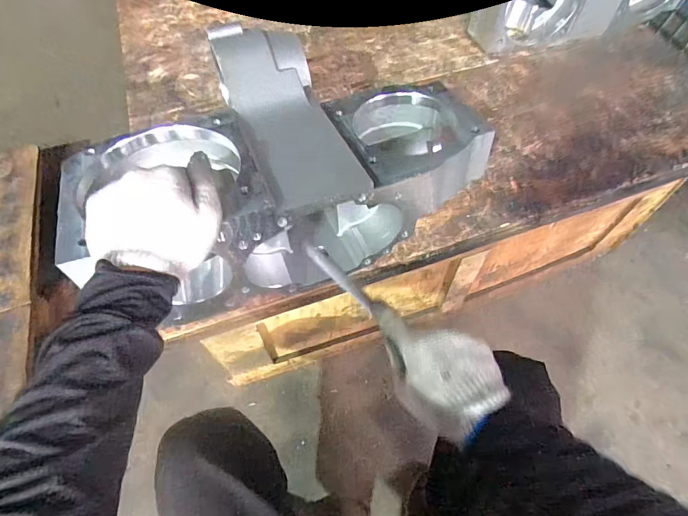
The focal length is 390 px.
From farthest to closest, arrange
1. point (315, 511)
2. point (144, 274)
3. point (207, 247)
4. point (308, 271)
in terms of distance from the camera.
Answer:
point (315, 511) > point (308, 271) > point (207, 247) > point (144, 274)

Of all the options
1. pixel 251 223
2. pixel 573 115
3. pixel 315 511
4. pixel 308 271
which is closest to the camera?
pixel 251 223

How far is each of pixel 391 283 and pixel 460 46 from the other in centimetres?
50.2

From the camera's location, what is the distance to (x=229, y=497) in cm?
45.9

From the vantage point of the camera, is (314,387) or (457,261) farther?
(314,387)

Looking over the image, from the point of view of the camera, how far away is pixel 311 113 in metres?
0.48

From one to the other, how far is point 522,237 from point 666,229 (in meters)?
0.62

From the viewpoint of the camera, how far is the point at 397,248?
21.49 inches

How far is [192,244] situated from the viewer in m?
0.32

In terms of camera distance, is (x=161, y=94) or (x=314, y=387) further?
(x=314, y=387)

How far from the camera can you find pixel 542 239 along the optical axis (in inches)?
33.76

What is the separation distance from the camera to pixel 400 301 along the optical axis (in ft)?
2.79

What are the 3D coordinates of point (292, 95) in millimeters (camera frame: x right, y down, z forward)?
(-63, -198, 477)

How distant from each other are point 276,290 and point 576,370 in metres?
0.74

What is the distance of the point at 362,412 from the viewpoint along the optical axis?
0.88m

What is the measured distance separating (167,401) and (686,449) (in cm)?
106.5

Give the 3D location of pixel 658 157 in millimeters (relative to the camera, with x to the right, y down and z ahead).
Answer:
(502, -160, 624)

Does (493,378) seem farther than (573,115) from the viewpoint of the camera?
No

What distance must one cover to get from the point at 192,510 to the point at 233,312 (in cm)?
23.1

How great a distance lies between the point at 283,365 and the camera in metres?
0.89

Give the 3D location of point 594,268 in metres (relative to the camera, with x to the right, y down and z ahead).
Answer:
(0.654, 0.027, 1.022)

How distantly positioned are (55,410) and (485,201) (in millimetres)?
548

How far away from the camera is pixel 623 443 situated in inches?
30.34
